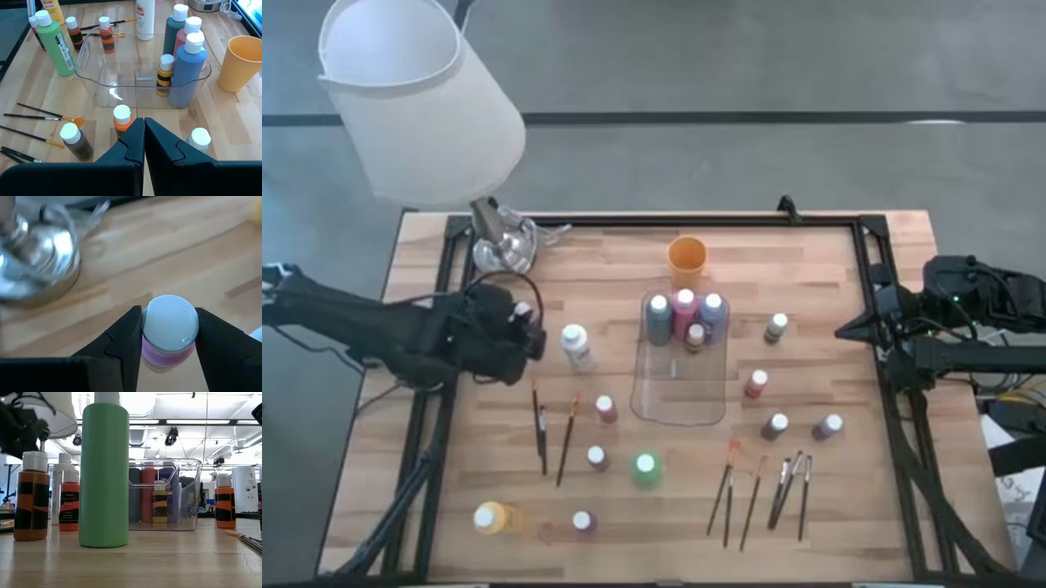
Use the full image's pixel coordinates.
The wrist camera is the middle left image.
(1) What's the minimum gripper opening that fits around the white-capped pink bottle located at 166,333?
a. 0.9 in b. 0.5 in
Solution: a. 0.9 in
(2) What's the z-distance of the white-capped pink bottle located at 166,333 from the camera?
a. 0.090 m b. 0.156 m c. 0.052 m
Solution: a. 0.090 m
